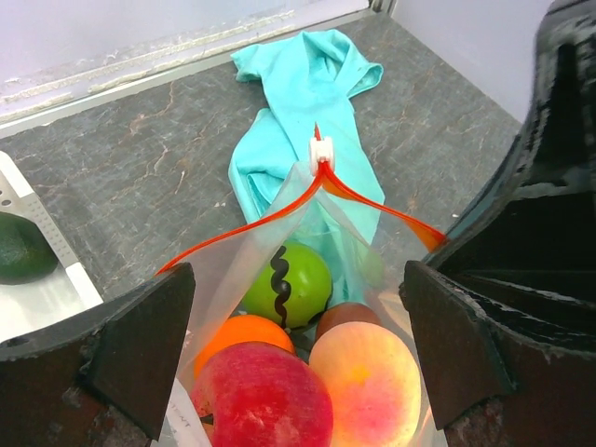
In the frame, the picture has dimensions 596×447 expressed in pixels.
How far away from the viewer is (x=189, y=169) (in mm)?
432

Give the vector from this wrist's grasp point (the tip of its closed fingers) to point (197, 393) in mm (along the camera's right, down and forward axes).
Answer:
(-56, 75, 50)

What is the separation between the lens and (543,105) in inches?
3.13

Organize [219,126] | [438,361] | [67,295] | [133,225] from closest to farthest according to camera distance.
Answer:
[438,361], [67,295], [133,225], [219,126]

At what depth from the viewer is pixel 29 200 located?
0.295 meters

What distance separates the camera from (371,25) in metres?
0.641

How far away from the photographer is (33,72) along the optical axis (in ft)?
1.424

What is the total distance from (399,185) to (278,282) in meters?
0.246

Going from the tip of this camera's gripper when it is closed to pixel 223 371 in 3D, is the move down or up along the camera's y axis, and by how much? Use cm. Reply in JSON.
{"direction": "down", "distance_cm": 6.1}

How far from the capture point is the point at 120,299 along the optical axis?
103 mm

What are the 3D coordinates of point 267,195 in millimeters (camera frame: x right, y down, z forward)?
(-40, -31, 403)

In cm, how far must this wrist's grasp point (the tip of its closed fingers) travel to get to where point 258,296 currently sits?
15.1

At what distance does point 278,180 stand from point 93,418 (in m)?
0.355

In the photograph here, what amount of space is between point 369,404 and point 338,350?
37 mm

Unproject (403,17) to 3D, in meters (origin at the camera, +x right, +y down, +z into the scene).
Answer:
(0.189, -0.389, 0.681)

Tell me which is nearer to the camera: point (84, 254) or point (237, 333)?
point (237, 333)

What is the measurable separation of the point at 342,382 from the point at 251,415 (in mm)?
64

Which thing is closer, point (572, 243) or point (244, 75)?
point (572, 243)

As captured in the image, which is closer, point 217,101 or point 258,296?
point 258,296

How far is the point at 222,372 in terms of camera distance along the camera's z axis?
0.195 metres

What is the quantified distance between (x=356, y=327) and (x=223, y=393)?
9.6 centimetres

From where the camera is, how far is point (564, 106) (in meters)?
0.078

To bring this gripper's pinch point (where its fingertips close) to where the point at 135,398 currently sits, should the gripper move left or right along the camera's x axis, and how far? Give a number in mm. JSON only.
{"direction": "left", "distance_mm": 42}

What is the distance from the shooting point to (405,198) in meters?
0.456

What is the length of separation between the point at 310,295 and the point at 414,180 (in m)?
0.255

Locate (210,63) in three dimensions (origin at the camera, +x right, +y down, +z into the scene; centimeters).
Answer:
(-13.6, -23.3, 53.0)

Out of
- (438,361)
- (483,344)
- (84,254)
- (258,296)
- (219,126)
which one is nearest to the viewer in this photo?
(483,344)
